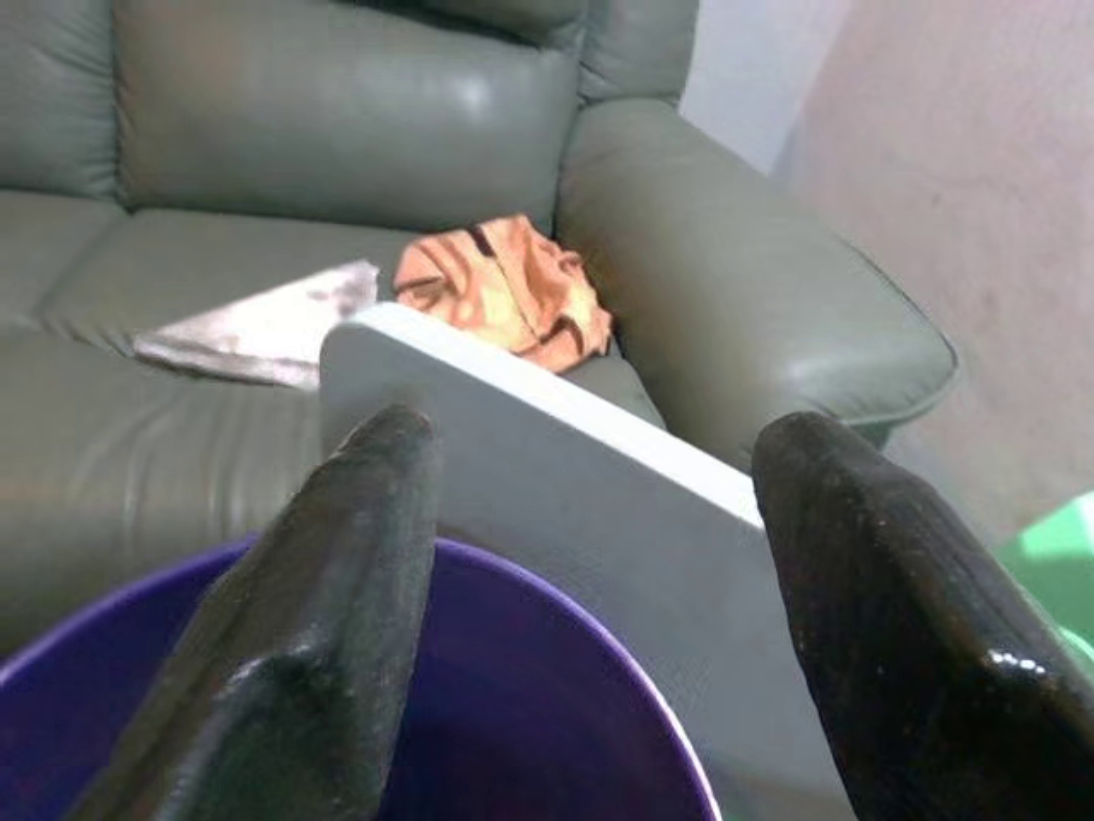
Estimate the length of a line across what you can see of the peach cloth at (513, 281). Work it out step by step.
True span ≈ 23.5 cm
Opposite edges: (419, 240), (610, 325)
Span in pixels = √((610 - 419)² + (325 - 240)²) = 209 px
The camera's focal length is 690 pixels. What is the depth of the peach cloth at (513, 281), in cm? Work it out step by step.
Distance = focal length × true span / span in pixels = 690 × 23.5 / 209 = 77.6 cm
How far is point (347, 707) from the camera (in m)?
0.060
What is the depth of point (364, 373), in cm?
37.6
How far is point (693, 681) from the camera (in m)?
0.362
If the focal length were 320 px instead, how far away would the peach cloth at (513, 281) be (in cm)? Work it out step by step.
Distance = focal length × true span / span in pixels = 320 × 23.5 / 209 = 36.0 cm
